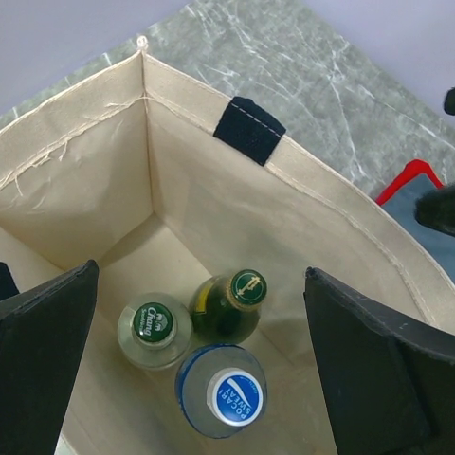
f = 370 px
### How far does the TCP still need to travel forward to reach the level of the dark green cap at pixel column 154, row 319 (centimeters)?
~3.2cm.

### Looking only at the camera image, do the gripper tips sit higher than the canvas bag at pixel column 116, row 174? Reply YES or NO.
NO.

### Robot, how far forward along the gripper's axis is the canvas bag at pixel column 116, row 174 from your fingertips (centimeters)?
~12.8cm.

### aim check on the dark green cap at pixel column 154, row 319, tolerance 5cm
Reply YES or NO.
NO.

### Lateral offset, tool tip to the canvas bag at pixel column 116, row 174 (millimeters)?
70mm left.

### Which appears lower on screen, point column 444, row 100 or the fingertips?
The fingertips.

